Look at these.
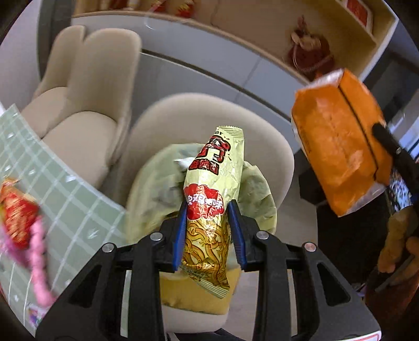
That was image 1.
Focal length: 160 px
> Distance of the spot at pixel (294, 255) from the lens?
approximately 0.066 metres
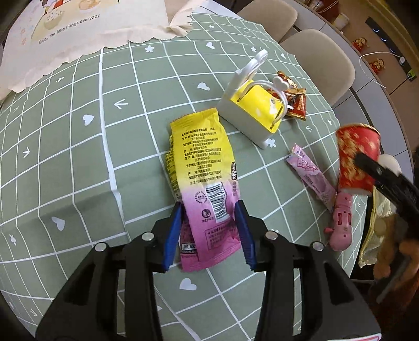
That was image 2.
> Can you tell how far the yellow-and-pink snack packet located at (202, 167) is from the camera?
approximately 0.117 metres
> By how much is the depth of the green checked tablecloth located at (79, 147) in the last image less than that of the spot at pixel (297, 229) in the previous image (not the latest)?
1.196 metres
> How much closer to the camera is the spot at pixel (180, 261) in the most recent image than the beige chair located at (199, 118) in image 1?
0.161 metres
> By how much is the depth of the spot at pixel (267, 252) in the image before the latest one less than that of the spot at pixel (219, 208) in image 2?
0.049 metres
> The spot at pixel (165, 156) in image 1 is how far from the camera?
approximately 0.248 metres
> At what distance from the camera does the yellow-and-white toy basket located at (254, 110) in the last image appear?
approximately 0.150 metres
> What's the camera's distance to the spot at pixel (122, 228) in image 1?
approximately 0.205 metres
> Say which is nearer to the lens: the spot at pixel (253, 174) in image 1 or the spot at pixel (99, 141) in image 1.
the spot at pixel (253, 174) in image 1
